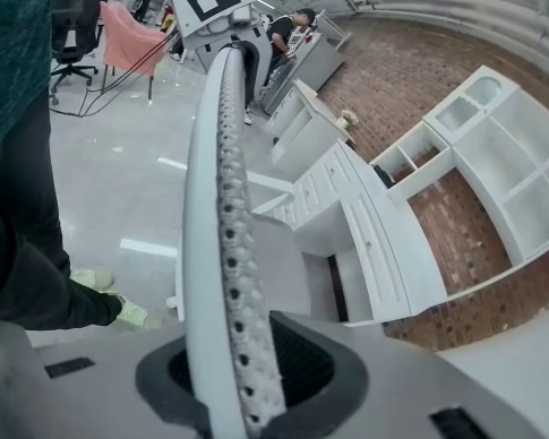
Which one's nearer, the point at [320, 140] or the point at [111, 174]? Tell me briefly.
the point at [111, 174]

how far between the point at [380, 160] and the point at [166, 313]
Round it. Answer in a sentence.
It's about 1.64 meters.

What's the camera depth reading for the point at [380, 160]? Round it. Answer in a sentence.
It's 1.12 meters away.

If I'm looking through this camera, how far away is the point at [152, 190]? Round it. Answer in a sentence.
The point at [152, 190] sits about 0.89 meters away.

